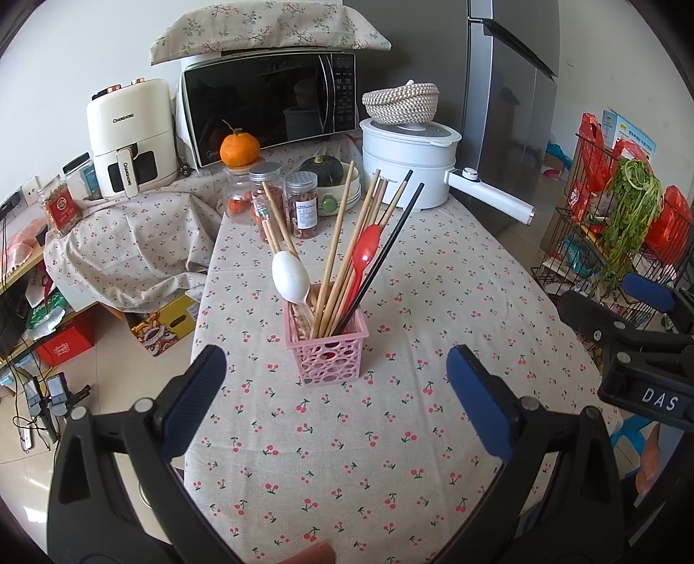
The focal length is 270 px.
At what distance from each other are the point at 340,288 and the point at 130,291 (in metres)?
0.614

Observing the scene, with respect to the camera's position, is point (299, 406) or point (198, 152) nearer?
point (299, 406)

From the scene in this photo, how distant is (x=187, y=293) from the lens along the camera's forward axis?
0.651 metres

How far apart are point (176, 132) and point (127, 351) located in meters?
0.681

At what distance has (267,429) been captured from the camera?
25.4 centimetres

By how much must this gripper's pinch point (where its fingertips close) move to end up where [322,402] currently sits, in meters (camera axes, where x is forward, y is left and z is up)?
(0.151, 0.014, -0.115)

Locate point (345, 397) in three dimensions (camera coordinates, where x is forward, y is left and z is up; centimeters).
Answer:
(28.6, -1.2, -14.4)

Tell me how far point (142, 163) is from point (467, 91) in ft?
2.724

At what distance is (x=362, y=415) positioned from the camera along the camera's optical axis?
0.268 metres

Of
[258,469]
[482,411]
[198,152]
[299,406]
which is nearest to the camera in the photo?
[482,411]

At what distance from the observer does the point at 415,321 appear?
0.365m

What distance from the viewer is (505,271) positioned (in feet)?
1.419

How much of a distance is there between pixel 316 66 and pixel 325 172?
12.16 inches

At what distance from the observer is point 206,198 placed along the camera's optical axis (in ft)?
1.974

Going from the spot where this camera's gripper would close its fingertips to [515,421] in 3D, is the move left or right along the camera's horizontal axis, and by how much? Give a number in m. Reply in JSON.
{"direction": "right", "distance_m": 0.055}

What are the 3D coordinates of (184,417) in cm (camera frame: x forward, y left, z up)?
(6.8, 5.0, -4.8)

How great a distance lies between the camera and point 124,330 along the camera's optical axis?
2.288 feet

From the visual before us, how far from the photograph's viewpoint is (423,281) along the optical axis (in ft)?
1.389

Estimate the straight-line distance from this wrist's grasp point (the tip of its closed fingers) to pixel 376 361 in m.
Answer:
0.212

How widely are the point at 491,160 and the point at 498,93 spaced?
20.9 cm

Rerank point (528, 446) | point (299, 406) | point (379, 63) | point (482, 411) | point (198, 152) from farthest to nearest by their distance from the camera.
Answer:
point (379, 63) → point (198, 152) → point (299, 406) → point (482, 411) → point (528, 446)

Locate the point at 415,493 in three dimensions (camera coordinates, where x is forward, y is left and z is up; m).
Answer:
(0.192, -0.081, -0.224)

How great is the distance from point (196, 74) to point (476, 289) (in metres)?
0.692

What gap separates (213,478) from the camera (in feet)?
0.659

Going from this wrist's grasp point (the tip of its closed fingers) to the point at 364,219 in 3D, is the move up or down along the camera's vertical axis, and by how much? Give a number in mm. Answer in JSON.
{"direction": "up", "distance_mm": 84}

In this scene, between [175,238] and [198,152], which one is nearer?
[198,152]
